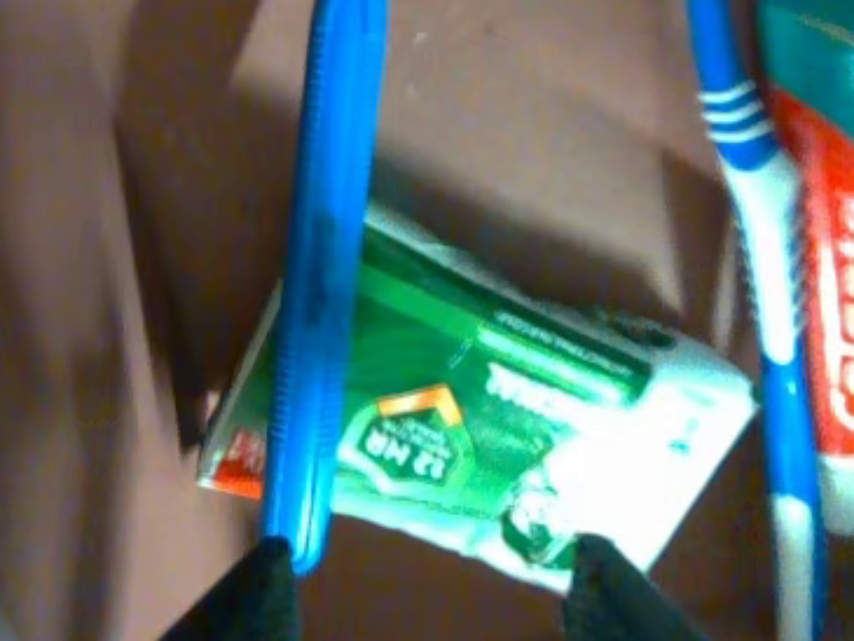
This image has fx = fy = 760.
Q1. The green pack is how far from the camera? Roughly is fine.
A1. 0.13 m

Q2. How should I move, left or right, to get my gripper in line with the green pack?
A2. Right

